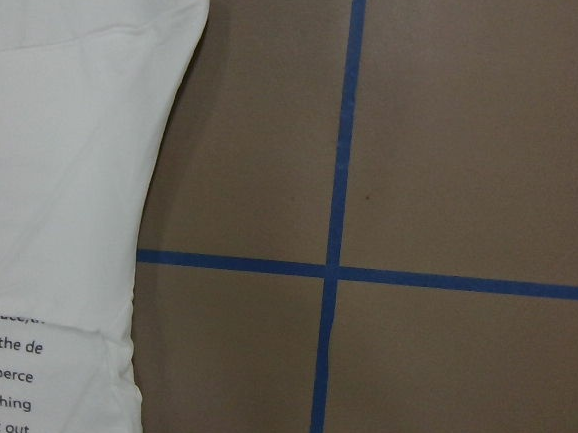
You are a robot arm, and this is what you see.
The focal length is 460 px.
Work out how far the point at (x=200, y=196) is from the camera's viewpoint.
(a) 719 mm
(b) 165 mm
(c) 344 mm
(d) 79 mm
c
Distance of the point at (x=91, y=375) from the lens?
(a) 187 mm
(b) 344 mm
b
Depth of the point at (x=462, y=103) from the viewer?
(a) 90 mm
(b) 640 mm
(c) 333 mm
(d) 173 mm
c
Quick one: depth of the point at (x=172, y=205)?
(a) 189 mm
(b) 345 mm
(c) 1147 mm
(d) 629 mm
b
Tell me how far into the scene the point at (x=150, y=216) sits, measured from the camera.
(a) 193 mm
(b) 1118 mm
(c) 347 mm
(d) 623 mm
c
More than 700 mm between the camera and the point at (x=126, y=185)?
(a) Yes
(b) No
b
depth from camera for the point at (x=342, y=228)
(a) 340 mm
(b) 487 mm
a
